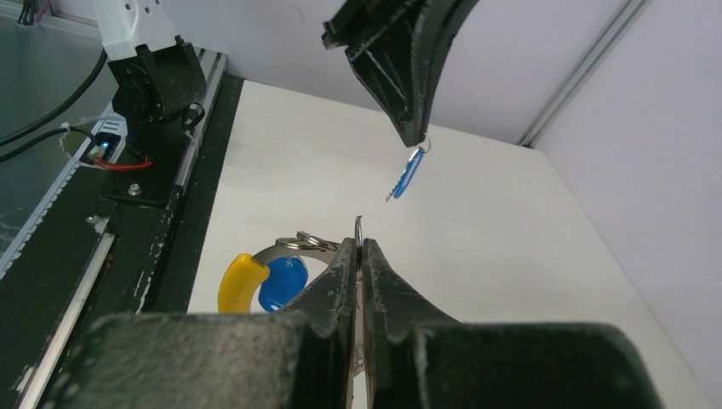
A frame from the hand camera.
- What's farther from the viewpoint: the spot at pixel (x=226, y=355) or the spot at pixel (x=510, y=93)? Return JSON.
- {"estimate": "spot at pixel (x=510, y=93)"}
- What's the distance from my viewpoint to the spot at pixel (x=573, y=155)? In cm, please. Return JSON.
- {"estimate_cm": 79.7}
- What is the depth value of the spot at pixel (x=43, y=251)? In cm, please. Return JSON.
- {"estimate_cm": 35.4}
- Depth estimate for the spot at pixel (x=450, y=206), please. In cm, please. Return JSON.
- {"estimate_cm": 62.1}
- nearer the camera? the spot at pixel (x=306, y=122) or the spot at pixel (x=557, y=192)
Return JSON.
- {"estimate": "spot at pixel (x=306, y=122)"}
